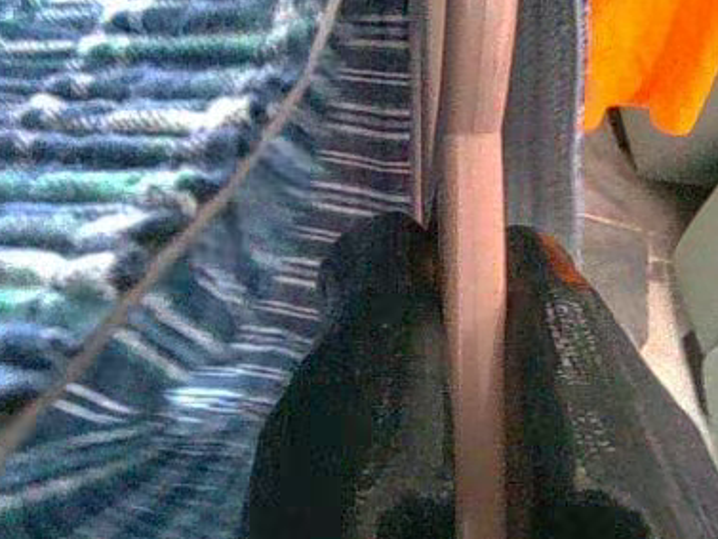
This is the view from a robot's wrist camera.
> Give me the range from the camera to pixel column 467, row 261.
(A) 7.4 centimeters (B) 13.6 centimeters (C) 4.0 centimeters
A
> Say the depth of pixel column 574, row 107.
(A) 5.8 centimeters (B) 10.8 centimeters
B
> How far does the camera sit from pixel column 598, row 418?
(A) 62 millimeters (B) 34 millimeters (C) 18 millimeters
A
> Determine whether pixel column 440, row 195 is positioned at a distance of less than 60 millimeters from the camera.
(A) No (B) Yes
A
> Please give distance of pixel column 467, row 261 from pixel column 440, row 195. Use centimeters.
0.7 centimeters
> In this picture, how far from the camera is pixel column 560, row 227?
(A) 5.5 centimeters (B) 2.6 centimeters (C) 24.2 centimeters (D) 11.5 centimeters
D
